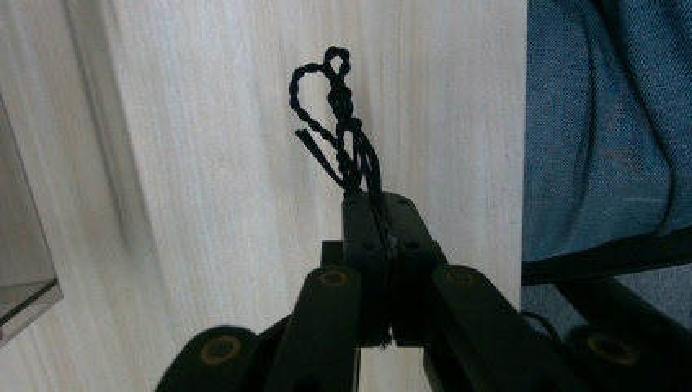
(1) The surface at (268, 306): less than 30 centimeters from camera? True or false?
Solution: True
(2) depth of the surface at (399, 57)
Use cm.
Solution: About 14.0 centimeters
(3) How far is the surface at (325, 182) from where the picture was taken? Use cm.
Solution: About 14.9 centimeters
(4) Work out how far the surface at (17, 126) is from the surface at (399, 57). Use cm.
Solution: About 15.3 centimeters
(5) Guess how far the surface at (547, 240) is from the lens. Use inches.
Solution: About 9.1 inches
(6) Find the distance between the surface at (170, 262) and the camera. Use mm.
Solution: About 153 millimeters
